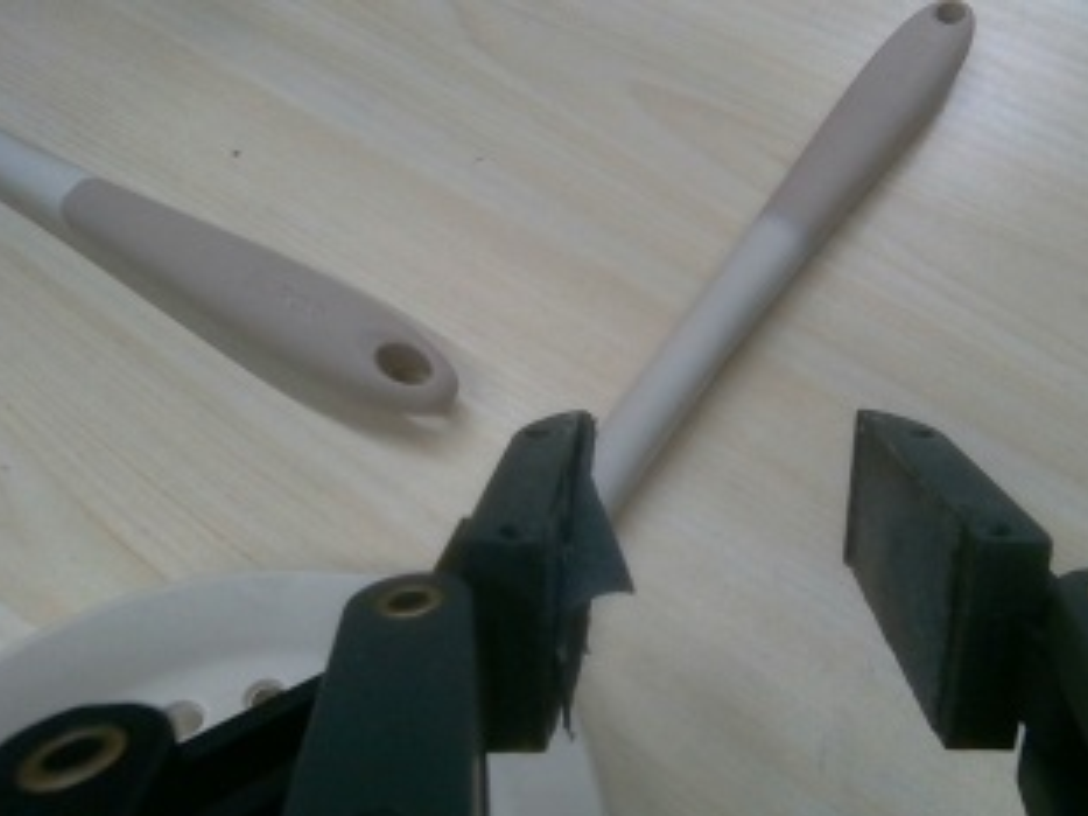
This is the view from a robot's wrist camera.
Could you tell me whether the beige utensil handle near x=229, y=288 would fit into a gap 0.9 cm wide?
no
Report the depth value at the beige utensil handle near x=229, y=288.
6.9 in
